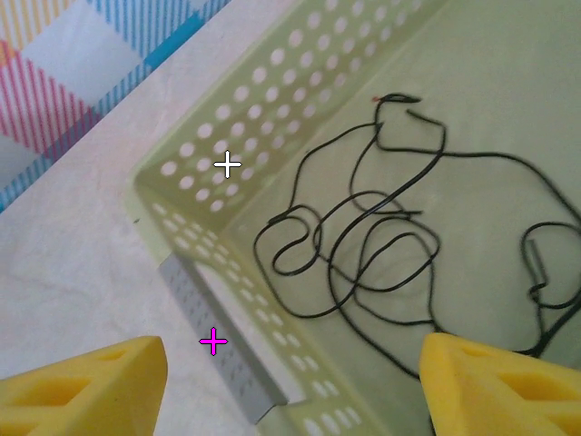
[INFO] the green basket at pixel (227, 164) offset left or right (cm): 4 to the left
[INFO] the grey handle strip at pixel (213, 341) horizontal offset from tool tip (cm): 3 to the left
